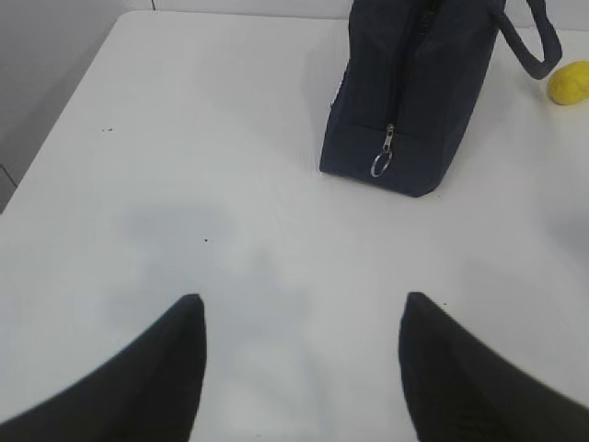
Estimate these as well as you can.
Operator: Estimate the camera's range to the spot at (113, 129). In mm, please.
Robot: 452 mm
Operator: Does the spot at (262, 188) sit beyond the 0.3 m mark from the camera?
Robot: yes
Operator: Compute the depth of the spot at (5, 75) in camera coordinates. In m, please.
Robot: 0.619 m
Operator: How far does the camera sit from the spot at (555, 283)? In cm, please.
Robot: 35.4 cm
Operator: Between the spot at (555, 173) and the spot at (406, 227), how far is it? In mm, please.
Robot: 158 mm
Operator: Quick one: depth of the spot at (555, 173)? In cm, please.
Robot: 42.0 cm
